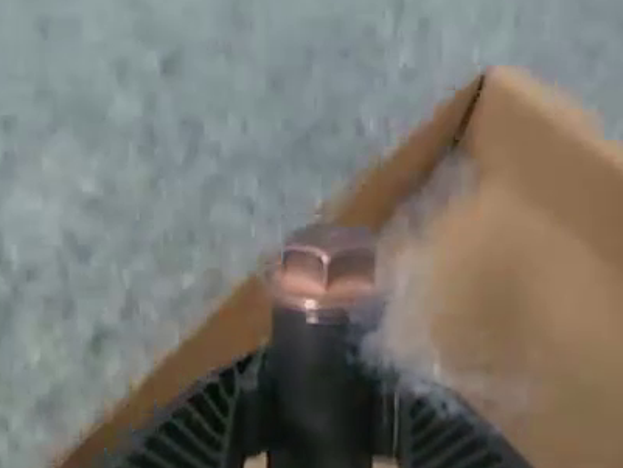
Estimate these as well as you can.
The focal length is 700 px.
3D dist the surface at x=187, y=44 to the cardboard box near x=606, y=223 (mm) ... 166
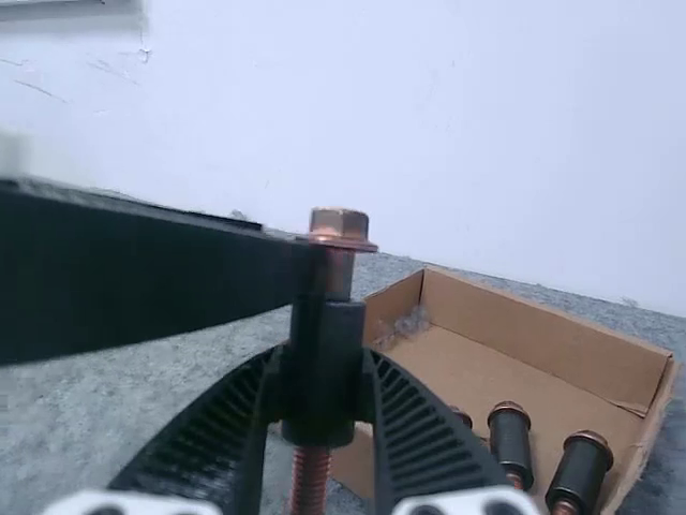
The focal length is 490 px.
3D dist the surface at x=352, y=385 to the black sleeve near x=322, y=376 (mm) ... 9
